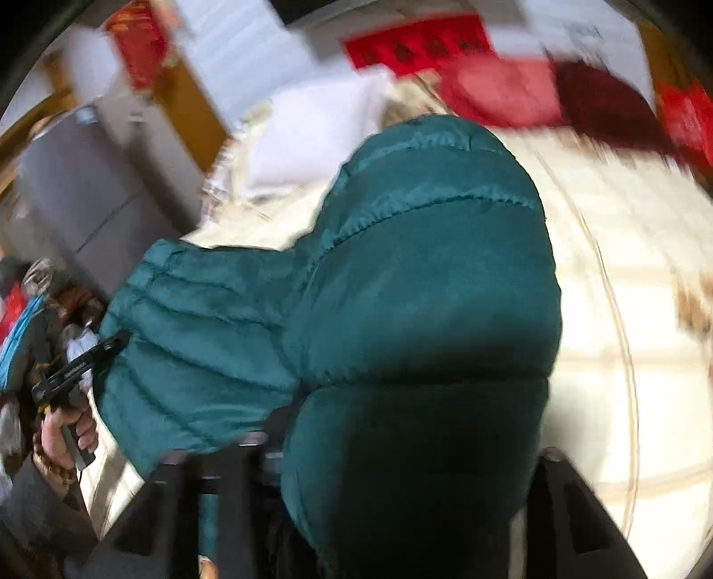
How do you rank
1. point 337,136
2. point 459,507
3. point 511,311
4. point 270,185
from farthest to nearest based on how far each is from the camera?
point 270,185, point 337,136, point 511,311, point 459,507

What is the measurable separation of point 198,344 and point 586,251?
0.375 m

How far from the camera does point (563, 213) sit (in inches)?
9.83

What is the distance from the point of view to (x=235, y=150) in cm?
82.0

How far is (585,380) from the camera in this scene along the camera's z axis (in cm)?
14.2

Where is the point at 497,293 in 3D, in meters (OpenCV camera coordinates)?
(0.038, -0.006, 0.070)

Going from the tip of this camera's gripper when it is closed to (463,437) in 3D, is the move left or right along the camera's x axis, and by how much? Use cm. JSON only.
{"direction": "right", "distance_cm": 2.2}

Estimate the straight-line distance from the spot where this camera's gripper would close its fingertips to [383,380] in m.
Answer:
0.058

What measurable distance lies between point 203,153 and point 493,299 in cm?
155.5

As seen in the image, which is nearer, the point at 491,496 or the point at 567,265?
the point at 491,496

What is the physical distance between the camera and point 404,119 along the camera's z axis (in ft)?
2.230

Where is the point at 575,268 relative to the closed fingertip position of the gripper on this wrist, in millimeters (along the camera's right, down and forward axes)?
(205, -82, 71)

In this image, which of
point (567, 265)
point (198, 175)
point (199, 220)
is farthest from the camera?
point (199, 220)

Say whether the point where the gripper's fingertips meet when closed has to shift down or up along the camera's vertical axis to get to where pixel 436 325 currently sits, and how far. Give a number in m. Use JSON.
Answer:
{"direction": "up", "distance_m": 0.034}

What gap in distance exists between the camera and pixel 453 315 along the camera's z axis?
0.232 ft

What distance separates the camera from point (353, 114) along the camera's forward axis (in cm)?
57.2

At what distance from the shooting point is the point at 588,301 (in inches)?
6.90

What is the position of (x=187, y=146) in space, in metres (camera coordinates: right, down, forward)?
(-0.910, -0.904, 1.048)

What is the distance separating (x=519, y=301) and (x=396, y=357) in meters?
0.039

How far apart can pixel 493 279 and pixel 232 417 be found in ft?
0.554

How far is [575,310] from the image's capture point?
0.177m

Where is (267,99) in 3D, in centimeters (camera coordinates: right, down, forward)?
(-38.1, -90.3, 83.8)

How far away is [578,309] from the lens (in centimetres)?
17.6

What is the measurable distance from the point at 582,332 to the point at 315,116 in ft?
2.462

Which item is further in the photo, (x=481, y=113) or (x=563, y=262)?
(x=481, y=113)

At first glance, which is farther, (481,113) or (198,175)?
(198,175)

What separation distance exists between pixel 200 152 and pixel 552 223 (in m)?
1.525
